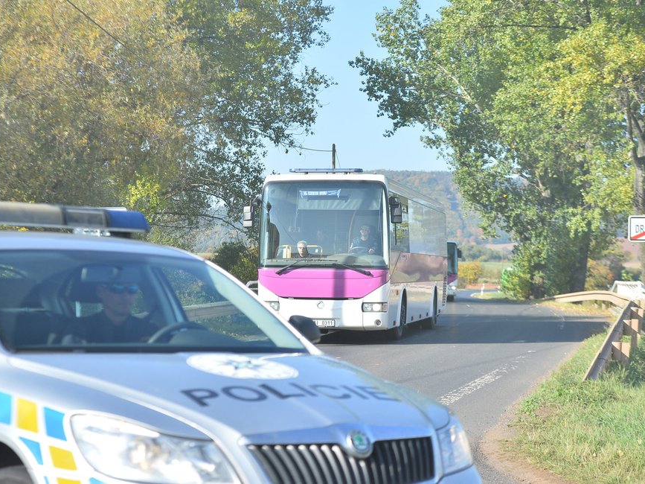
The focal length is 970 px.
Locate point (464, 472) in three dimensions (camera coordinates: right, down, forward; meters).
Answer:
(0.59, 0.95, 4.04)

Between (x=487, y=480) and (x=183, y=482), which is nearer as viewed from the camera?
(x=183, y=482)

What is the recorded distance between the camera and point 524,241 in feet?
161

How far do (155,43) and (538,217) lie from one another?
2372 centimetres

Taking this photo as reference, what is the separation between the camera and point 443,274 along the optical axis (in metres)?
28.4

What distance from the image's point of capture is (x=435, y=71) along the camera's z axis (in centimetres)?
4512

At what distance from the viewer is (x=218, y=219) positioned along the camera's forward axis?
4063 centimetres

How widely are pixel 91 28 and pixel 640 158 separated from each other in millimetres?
18048

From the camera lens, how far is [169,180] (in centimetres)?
3263

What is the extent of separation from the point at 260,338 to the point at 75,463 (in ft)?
5.71

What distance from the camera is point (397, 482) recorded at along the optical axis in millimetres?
3601

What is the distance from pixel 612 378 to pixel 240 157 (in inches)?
1215

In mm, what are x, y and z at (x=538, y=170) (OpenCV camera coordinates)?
(9945, -3309, 44926)

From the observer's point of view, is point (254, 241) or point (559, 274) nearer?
point (254, 241)

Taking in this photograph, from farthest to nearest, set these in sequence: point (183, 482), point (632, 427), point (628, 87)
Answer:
point (628, 87)
point (632, 427)
point (183, 482)

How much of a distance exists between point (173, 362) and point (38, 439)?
72cm

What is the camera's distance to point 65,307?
4.56 m

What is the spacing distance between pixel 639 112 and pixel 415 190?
1251cm

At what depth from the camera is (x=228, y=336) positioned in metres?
4.77

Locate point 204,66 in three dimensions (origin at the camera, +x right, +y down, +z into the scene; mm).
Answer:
(-4600, -6812, 37912)

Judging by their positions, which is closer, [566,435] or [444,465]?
[444,465]

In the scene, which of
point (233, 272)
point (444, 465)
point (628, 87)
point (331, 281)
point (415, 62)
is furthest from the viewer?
point (415, 62)

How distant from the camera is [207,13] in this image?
41193mm
